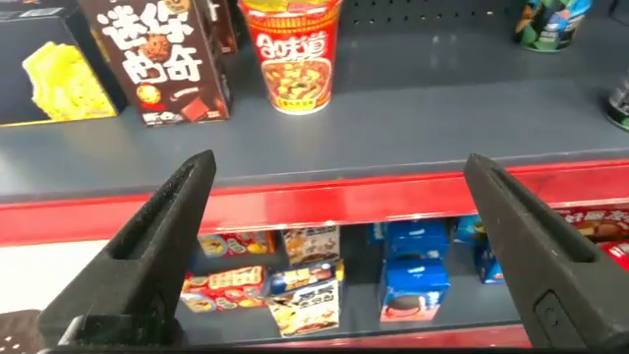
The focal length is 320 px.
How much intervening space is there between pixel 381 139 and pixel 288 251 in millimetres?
341

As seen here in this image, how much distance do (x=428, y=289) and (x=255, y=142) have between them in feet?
1.163

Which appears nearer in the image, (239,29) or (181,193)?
(181,193)

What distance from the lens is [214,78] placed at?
0.981 ft

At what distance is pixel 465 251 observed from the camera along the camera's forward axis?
0.635 m

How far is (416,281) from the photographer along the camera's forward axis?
0.490m

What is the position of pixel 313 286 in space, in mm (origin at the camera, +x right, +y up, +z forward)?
(0, -153, 478)

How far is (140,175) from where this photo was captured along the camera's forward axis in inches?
11.19

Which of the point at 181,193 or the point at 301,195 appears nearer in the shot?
the point at 181,193

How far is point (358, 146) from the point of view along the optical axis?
0.298m

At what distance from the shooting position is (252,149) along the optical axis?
30.0cm

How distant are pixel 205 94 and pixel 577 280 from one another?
308mm

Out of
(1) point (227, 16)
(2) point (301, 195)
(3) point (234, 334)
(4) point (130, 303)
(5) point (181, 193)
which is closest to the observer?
(4) point (130, 303)

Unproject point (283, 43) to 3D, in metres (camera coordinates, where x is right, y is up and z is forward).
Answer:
(-0.025, 0.119, 0.273)

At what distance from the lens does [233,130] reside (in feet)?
1.057

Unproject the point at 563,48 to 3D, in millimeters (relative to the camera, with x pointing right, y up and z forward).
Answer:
(319, 172, 406)

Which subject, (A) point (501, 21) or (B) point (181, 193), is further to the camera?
(A) point (501, 21)

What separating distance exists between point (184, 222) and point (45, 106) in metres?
0.353

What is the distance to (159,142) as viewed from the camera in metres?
0.316

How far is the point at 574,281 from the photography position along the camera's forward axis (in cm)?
7.4

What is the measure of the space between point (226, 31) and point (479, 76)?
0.318m

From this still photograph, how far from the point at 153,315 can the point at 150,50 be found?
0.878ft

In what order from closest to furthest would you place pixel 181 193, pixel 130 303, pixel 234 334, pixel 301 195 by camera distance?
pixel 130 303 → pixel 181 193 → pixel 301 195 → pixel 234 334
